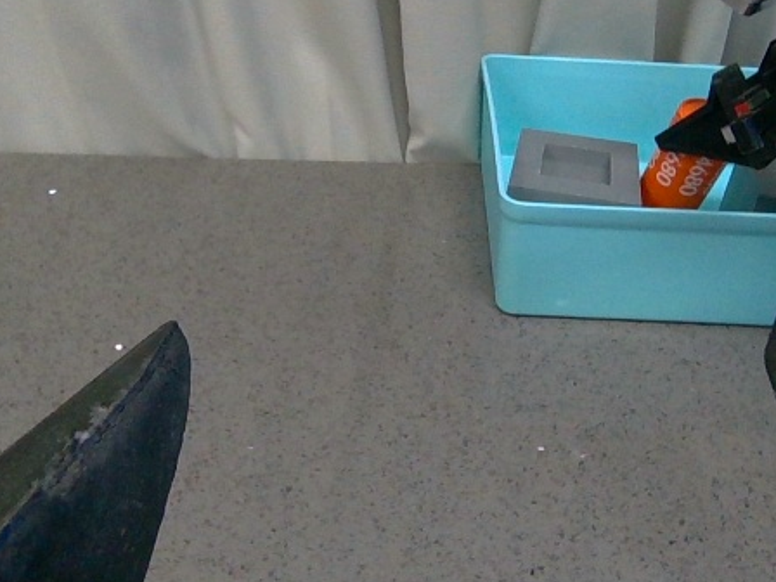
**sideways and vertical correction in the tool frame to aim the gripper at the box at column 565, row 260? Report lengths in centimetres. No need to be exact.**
10cm to the right, 19cm down

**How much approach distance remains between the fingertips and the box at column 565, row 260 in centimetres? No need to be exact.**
30cm

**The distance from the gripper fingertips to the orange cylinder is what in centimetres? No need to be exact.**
43cm

